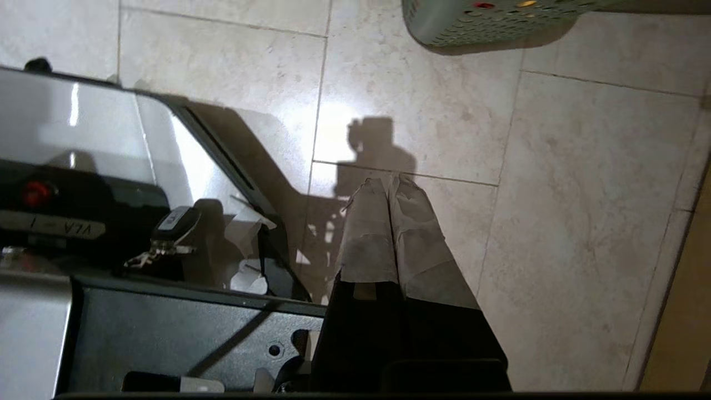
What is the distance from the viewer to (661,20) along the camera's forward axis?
62.8 cm

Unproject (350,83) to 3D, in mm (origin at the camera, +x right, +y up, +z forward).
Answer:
(-10, 198, 610)

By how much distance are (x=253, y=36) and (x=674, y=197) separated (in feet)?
2.72

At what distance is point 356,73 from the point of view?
0.61 meters

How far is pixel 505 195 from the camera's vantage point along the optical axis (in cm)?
66.8

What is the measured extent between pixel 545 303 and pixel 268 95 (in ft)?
2.16

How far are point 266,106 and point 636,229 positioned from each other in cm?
73.2

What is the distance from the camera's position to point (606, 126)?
2.153 ft

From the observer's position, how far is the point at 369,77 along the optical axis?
0.61m

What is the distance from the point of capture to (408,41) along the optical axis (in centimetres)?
60.1

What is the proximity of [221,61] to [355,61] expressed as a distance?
22.4cm

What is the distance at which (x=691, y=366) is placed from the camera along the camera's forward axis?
0.65m

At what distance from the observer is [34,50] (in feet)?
1.94

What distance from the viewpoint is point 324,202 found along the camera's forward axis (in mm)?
646

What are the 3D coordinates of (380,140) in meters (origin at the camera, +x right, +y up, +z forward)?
(0.042, 0.104, 0.631)

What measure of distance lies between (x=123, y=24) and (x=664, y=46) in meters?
0.93

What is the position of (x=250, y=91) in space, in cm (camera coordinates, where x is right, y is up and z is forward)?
(-18.0, 18.3, 60.6)

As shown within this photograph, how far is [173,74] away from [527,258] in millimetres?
722
